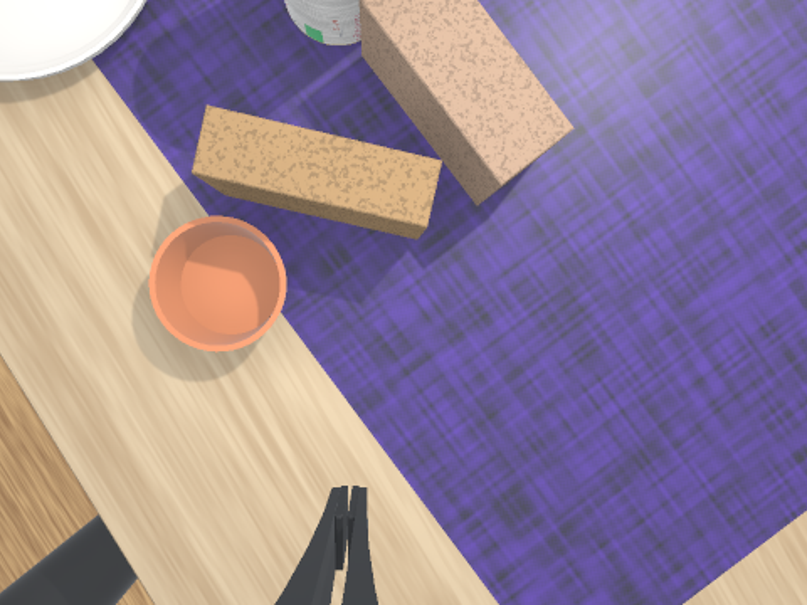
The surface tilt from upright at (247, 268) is 90 deg.
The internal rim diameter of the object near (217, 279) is 71 mm.
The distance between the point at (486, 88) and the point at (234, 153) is 134 mm.
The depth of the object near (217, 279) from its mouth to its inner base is 27 mm.
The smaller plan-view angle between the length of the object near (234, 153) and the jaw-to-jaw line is 13 deg.
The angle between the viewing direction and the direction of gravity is 3 deg.
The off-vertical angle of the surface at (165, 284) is 9 deg.
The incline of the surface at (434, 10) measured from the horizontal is 0 deg.
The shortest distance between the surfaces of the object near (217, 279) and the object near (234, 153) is 15 mm.
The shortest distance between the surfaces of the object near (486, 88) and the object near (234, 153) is 16 mm.
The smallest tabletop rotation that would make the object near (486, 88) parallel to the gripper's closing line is 52 deg.
